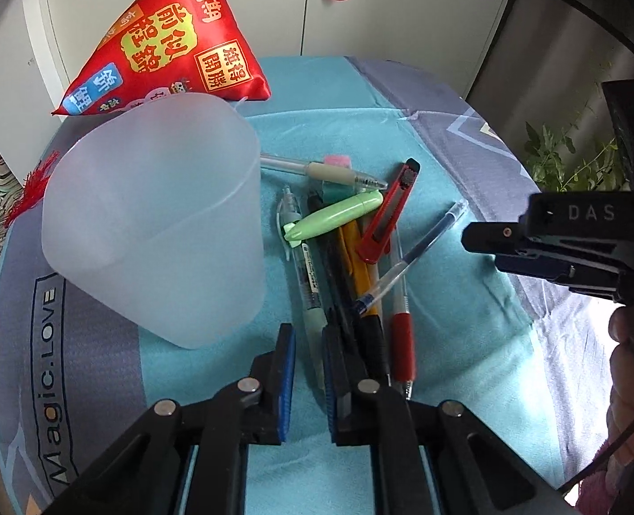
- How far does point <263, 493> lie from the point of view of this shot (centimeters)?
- About 9.3 cm
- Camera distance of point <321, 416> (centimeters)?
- About 11.7 cm
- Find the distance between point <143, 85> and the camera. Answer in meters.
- About 0.164 m
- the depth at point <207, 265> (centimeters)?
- About 7.6 cm
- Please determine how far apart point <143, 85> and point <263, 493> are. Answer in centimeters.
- About 29.9 cm
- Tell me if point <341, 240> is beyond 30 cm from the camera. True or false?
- False
